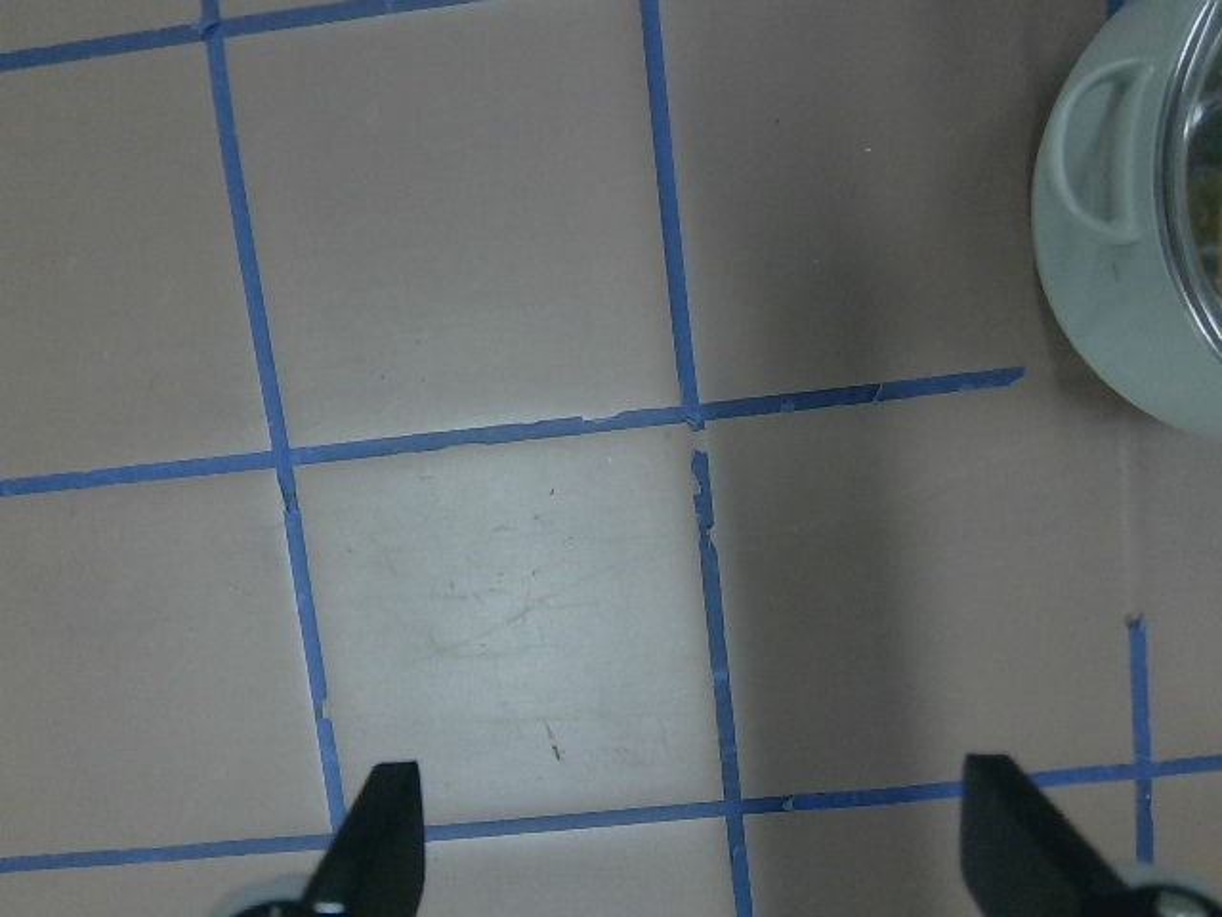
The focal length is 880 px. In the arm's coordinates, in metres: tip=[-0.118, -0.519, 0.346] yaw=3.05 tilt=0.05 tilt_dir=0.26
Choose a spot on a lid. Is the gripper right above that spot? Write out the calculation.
Lid: at (1194, 113)
Where the gripper would land: (666, 488)
Offset right in the picture ≈ 0.213 m
Offset up in the picture ≈ 0.169 m
Picture right, in the arm's axes = (cos(yaw), sin(yaw)) = (cos(3.05), sin(3.05)) = (-0.996, 0.091)
Picture up, in the arm's axes = (-sin(yaw), cos(yaw)) = (-0.091, -0.996)
Move = offset right * picture right + offset up * picture up = 0.213 * (-0.996, 0.091) + 0.169 * (-0.091, -0.996) = (-0.228, -0.149) m
Target = tip + move = (-0.118, -0.519) + (-0.228, -0.149) = (-0.346, -0.668) m
Distance to move = sqrt((-0.228)^2 + (-0.149)^2) = 0.272 m
Lined up (within 0.02 m)? 0.272 >= 0.02, so no
